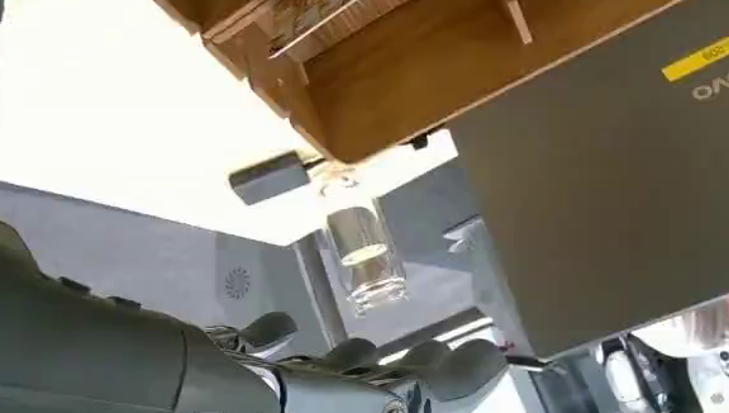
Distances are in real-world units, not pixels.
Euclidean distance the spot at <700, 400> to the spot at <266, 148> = 1.756 meters
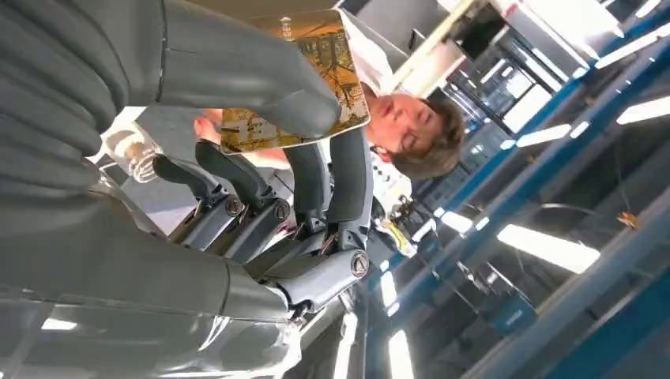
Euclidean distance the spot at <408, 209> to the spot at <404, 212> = 0.035 meters
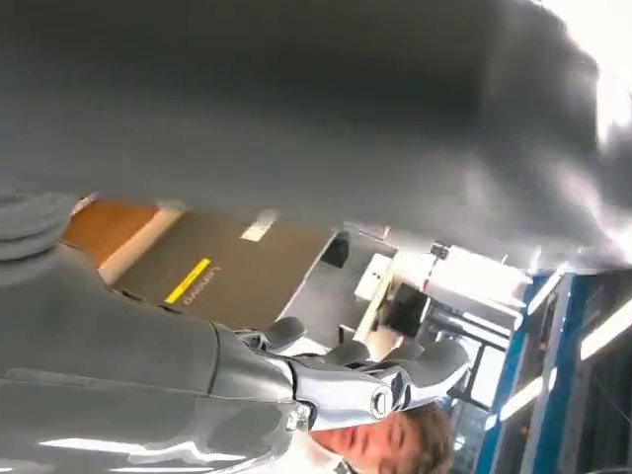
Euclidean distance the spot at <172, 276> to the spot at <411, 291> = 2.810 meters
